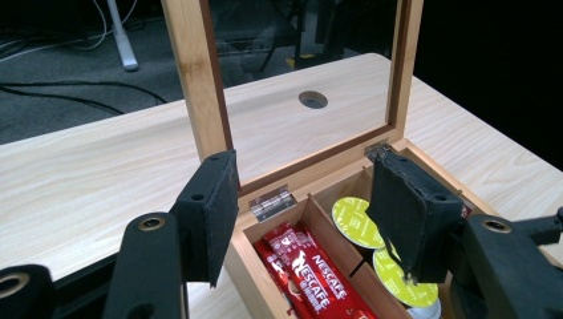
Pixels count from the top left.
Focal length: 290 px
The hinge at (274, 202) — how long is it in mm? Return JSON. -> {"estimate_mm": 36}
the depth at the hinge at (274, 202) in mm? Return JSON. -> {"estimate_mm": 244}
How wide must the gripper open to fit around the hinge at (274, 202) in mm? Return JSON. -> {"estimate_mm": 19}
